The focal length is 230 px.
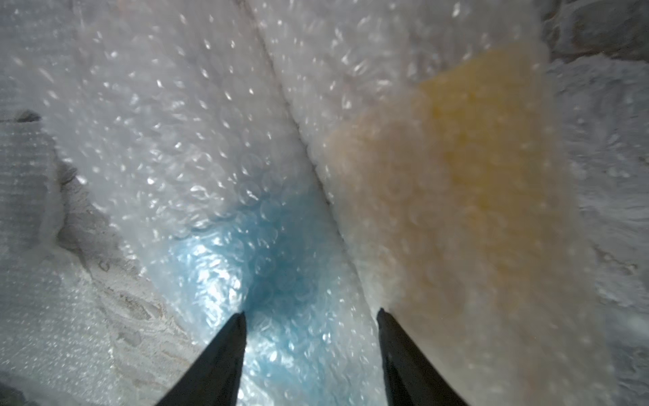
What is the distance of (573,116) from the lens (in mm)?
129

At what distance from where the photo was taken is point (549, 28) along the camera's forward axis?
12.5 cm

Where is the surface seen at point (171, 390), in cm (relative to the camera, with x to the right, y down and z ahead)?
(-3.8, 4.7, 6.0)

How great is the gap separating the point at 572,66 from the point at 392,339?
169 millimetres

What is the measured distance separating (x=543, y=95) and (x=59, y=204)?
0.40 metres

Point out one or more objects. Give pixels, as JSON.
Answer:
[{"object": "yellow goblet", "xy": [466, 168]}, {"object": "blue goblet", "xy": [259, 253]}]

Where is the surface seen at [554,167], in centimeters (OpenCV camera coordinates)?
(13.9, -1.8, 13.3)

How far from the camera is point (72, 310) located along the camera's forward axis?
247 mm

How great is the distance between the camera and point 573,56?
0.12 metres

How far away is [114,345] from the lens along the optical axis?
0.24 metres

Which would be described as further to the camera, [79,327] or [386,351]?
[79,327]

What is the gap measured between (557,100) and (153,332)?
36.1 cm

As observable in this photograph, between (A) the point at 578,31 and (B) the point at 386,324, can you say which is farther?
(A) the point at 578,31

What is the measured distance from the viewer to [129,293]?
0.740 feet

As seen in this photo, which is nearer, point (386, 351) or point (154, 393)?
point (386, 351)

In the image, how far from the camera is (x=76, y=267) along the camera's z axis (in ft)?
0.77

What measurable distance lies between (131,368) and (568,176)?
405 millimetres

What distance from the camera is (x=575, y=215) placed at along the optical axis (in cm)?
13.6
